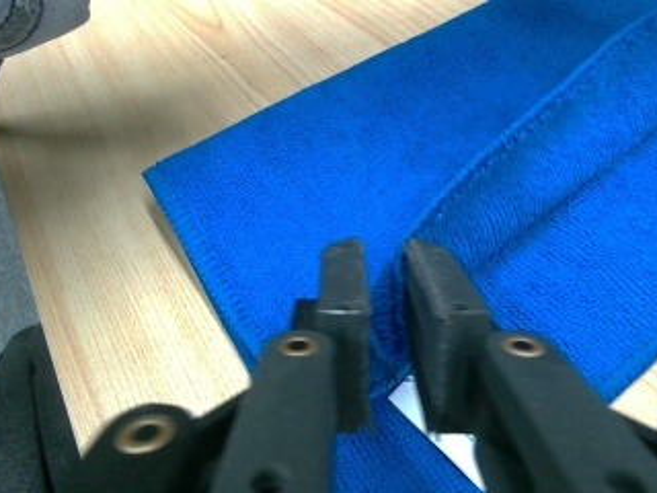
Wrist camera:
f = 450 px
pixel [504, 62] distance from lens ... 18.1 cm
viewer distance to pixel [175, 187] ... 16.0 cm
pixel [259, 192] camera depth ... 15.7 cm
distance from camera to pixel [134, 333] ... 15.3 cm
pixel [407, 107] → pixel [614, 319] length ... 10.4 cm
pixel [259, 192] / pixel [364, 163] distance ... 3.9 cm
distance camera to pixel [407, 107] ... 17.4 cm
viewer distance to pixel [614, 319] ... 11.7 cm
